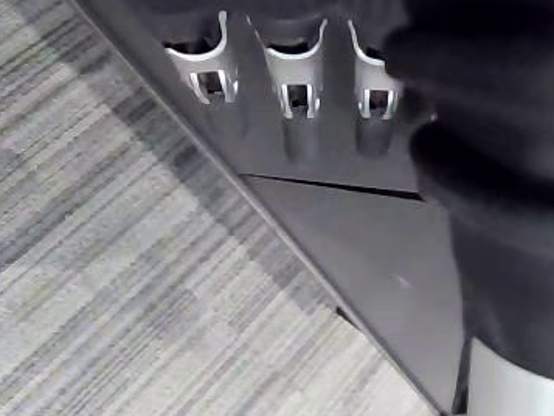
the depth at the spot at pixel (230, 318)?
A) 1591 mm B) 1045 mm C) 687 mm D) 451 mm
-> C)
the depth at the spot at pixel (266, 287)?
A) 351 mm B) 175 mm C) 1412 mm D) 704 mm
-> D)
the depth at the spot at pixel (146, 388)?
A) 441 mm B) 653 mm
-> B)
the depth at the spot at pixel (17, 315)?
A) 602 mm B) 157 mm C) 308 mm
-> A)
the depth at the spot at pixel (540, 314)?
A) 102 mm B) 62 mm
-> B)
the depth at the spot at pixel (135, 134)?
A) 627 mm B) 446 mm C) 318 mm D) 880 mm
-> A)
